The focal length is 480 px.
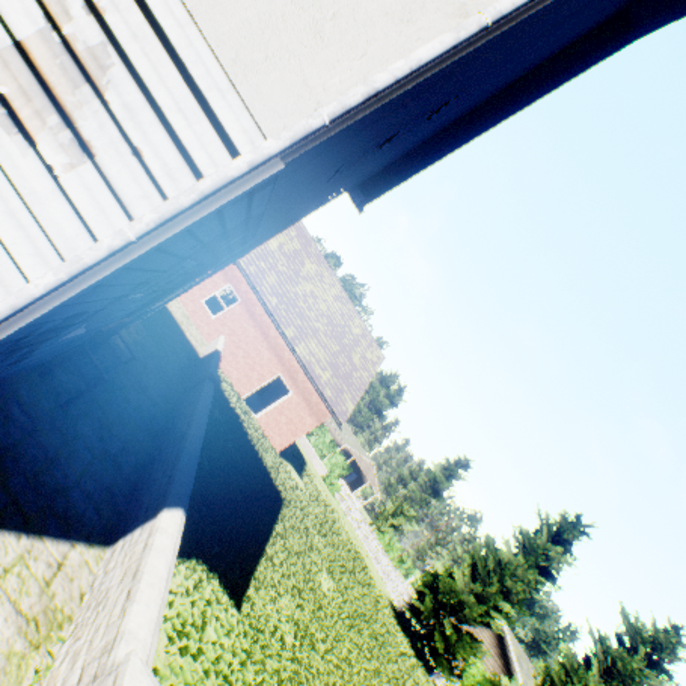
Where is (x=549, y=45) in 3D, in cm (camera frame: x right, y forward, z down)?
(277, 649, -405)

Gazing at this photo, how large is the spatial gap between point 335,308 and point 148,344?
15.8 meters

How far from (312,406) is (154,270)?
20143mm

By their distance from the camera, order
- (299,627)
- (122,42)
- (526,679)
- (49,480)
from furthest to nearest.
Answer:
(526,679), (299,627), (49,480), (122,42)

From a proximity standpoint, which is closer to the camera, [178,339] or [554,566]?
[178,339]

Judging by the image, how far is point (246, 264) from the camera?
22.2m

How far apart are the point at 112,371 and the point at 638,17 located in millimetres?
9946

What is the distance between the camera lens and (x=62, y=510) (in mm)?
5055

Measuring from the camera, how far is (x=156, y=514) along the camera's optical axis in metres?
5.64

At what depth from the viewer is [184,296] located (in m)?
21.8

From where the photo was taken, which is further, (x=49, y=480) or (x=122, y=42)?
(x=49, y=480)

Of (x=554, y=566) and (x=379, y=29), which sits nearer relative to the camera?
(x=379, y=29)

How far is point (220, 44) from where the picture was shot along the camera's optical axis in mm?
2645

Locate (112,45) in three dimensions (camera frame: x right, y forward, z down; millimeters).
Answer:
(-1332, 2517, -1714)

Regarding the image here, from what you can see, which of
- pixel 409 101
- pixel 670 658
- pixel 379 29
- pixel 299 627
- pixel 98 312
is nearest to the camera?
pixel 379 29

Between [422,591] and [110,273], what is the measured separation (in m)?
31.4

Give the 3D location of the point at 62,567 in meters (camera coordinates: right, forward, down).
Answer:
(-2.70, 4.60, 2.13)

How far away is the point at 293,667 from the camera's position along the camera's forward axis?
30.2ft

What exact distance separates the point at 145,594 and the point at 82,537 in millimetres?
1487

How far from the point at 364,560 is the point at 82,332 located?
101 ft

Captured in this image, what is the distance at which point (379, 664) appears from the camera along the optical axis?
672 inches

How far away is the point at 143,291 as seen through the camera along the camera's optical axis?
5.55 metres

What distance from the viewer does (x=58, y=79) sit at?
248 cm
